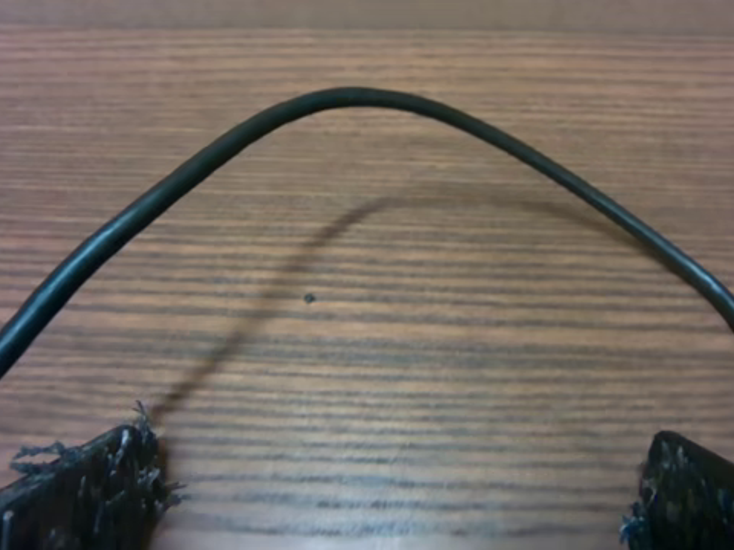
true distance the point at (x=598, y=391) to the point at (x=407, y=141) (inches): 4.1
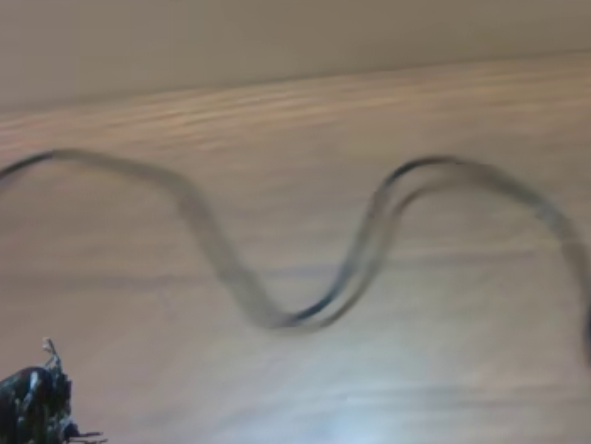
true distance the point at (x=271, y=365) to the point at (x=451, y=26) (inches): 10.8
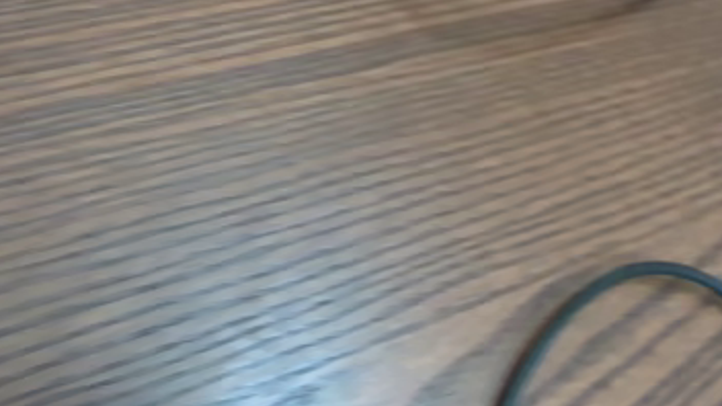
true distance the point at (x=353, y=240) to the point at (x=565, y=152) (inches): 3.2
